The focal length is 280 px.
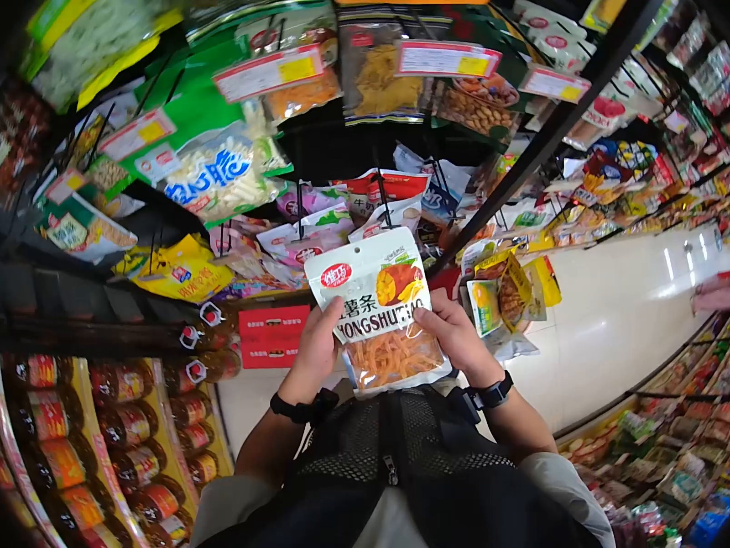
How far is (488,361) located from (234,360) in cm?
128.1

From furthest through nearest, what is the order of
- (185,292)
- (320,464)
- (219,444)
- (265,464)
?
(219,444)
(185,292)
(265,464)
(320,464)

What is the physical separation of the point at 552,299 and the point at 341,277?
751mm

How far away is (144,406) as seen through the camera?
733 millimetres

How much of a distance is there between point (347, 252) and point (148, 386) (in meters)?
1.018

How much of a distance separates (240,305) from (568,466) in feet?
4.354

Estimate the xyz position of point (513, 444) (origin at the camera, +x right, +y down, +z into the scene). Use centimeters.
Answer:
(21.7, 25.1, 31.4)

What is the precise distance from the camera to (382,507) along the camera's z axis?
0.183 metres

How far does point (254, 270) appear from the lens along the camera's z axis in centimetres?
81.4

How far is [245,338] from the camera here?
3.818 ft

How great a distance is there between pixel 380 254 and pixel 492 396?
0.875 ft

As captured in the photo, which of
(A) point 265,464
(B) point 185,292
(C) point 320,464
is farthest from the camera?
(B) point 185,292

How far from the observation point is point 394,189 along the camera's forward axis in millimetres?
762

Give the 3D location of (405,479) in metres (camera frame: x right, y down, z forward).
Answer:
(0.037, 0.196, 0.214)

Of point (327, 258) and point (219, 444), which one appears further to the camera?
point (219, 444)

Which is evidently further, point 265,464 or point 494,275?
point 494,275

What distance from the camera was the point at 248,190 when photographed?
0.413 m

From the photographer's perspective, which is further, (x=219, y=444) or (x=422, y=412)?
(x=219, y=444)

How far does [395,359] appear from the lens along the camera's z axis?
38.2 centimetres

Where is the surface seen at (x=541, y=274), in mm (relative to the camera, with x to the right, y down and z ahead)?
(560, -1, 768)

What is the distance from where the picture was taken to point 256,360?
1113 mm

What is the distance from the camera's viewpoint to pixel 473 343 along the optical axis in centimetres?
35.7

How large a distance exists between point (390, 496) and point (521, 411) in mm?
253
